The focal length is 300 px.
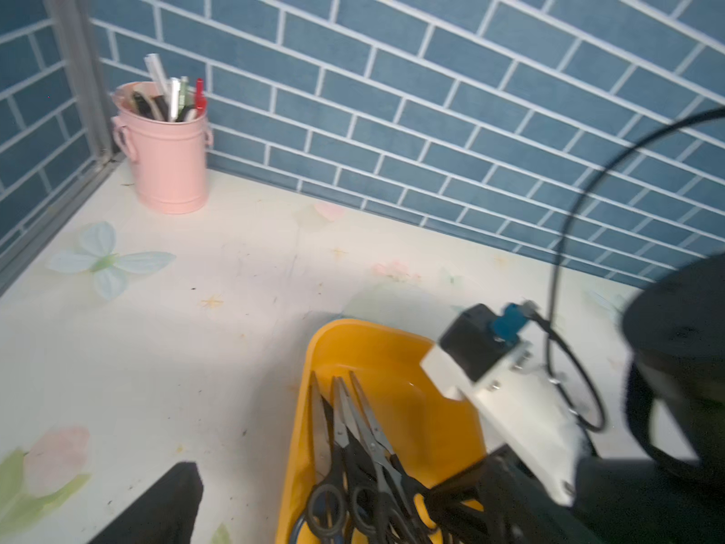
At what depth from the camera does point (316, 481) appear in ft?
0.804

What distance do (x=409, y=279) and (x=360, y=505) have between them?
0.301 metres

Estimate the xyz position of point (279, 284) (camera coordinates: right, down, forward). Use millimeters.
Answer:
(-108, 17, 382)

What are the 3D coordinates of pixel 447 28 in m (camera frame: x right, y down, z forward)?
(0.107, -0.291, 0.421)

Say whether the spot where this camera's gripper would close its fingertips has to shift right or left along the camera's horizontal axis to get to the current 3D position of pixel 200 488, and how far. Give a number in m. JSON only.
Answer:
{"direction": "left", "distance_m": 0.043}

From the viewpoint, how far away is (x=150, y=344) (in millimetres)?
280

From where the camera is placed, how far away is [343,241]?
482 mm

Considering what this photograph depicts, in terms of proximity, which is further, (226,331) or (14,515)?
(226,331)

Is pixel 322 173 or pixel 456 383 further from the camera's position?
pixel 322 173

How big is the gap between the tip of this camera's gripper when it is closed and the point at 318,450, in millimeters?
194

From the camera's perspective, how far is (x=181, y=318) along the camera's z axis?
309mm

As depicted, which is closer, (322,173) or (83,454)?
(83,454)

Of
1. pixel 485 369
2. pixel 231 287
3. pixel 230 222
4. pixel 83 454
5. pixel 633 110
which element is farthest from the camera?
pixel 633 110

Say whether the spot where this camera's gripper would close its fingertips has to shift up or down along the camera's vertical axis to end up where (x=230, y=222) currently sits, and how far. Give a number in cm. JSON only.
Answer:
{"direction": "up", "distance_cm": 12.0}

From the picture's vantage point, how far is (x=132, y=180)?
418 mm

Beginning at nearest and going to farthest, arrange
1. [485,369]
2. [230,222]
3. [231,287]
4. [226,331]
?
[485,369], [226,331], [231,287], [230,222]

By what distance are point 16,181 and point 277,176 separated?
337 millimetres

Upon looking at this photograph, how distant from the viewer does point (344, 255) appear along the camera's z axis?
1.512 feet

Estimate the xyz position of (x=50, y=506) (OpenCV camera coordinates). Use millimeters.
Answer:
(-219, 153, 186)

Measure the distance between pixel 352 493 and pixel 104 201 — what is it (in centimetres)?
43.9

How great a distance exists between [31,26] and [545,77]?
646 mm

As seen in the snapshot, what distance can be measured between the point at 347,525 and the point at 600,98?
60.6cm

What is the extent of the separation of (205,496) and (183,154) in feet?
1.135

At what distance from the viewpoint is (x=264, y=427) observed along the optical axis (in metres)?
0.267

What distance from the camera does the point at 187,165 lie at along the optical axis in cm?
37.7

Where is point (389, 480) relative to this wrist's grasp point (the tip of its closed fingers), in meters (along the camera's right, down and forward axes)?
(0.029, 0.111, 0.162)

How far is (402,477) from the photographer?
257mm
